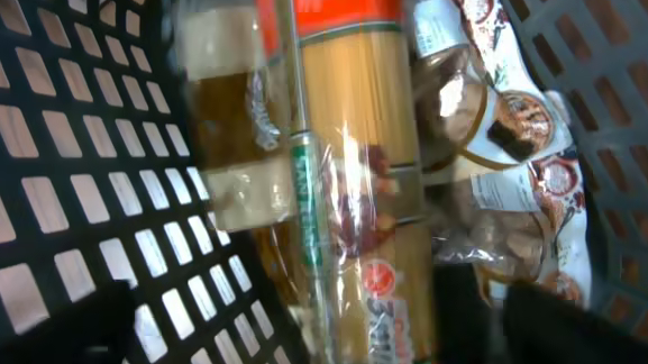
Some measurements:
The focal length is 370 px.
Could you check if the spot at pixel x=439, y=211 is closer to the camera than 9 cm? no
What's the camera depth reading for the spot at pixel x=602, y=293? Report lengths in centimeters. Use a full sentence. The estimated depth of the spot at pixel x=602, y=293 from the camera is 20.7 cm.
The spot at pixel x=97, y=253 — depth? Report lengths in centimeters. Use a full sentence. From the look of it, the spot at pixel x=97, y=253 is 16.6 cm from the camera.
Which is the more distant of the spot at pixel x=496, y=256 and the spot at pixel x=356, y=65? Use a full sentence. Between the spot at pixel x=496, y=256 and the spot at pixel x=356, y=65, the greater distance from the camera belongs to the spot at pixel x=496, y=256.
Say the depth of the spot at pixel x=321, y=8. Report lengths in centimeters. Use a full sentence. The z-distance from the camera to the spot at pixel x=321, y=8 is 11.8 cm.
I need the actual distance from the spot at pixel x=602, y=293 to the spot at pixel x=356, y=65, not the on-screen one. Report lengths in centimeters. Use a full sentence. The segment joining the spot at pixel x=602, y=293 and the spot at pixel x=356, y=65 has a length of 20.0 cm.
How far does the spot at pixel x=345, y=328 lie from the point of view of this shot? Report lengths in centimeters. Use a full sentence. The spot at pixel x=345, y=328 is at a depth of 12.1 cm.
